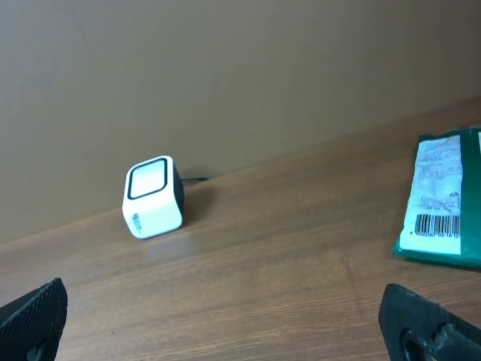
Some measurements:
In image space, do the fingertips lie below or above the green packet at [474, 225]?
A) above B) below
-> B)
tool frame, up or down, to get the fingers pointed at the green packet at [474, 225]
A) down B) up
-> A)
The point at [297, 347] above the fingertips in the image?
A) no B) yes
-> A)
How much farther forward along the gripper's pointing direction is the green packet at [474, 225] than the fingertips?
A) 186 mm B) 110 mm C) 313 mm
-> A)
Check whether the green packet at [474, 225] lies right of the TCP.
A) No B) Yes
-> B)
